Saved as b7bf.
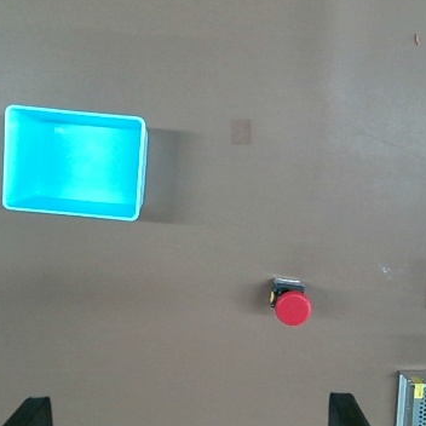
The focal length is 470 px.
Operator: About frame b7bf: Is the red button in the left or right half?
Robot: Right.
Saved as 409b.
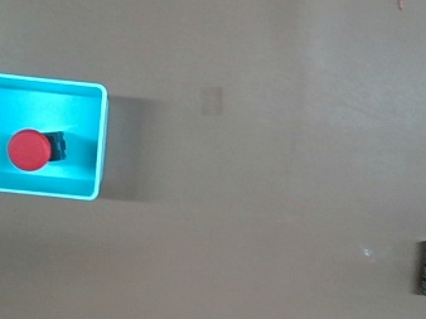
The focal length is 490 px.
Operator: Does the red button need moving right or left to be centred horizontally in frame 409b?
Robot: Right.
